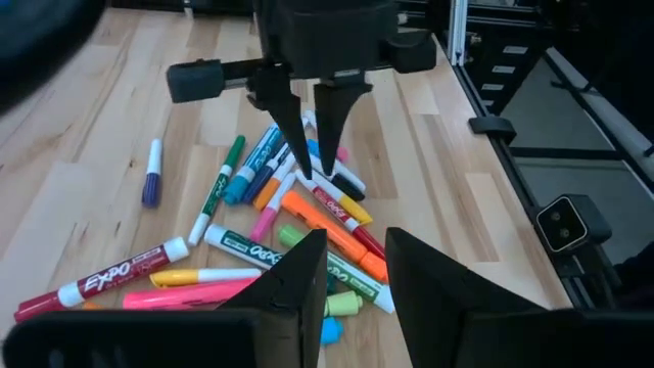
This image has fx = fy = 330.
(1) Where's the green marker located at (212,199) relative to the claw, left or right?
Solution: left
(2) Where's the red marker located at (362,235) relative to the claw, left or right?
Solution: right
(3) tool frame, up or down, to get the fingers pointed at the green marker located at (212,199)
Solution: down
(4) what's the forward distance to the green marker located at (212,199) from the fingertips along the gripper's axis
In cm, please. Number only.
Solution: 19.7
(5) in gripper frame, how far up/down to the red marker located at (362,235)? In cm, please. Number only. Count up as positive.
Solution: -9.4
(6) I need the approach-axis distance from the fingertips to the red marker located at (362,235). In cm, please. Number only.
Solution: 18.2
